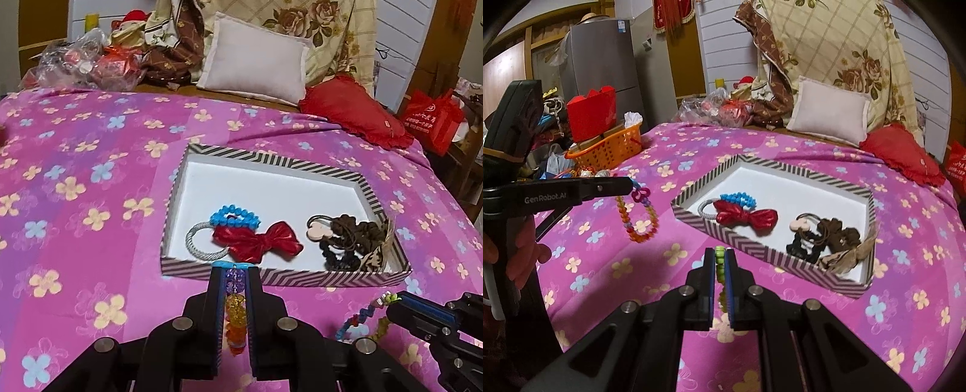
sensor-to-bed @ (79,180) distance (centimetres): 34
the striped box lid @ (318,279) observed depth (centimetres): 27
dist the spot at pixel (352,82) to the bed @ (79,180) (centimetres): 100
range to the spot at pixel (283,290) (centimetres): 28
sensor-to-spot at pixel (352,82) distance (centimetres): 90
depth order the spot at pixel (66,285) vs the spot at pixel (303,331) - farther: spot at pixel (66,285)
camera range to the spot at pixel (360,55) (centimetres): 89
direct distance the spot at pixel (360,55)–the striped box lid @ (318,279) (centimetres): 102
